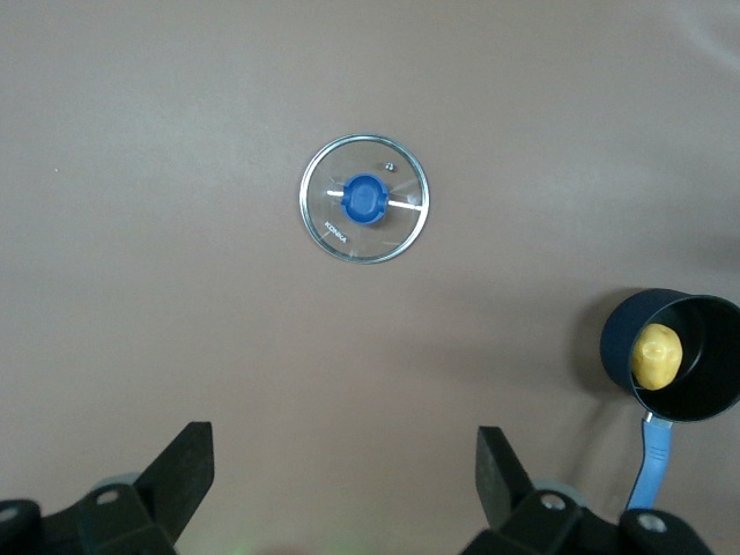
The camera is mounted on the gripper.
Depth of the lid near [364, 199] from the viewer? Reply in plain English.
The lid near [364, 199] has a depth from the camera of 55.0 cm.
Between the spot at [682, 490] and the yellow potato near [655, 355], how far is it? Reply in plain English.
The straight-line distance between the yellow potato near [655, 355] and the spot at [682, 490] is 25.4 cm.
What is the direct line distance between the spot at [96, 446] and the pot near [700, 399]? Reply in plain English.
The pot near [700, 399] lies at a distance from the spot at [96, 446] of about 85.6 cm.
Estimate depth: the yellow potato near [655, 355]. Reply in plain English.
The camera is separated from the yellow potato near [655, 355] by 60.3 cm.
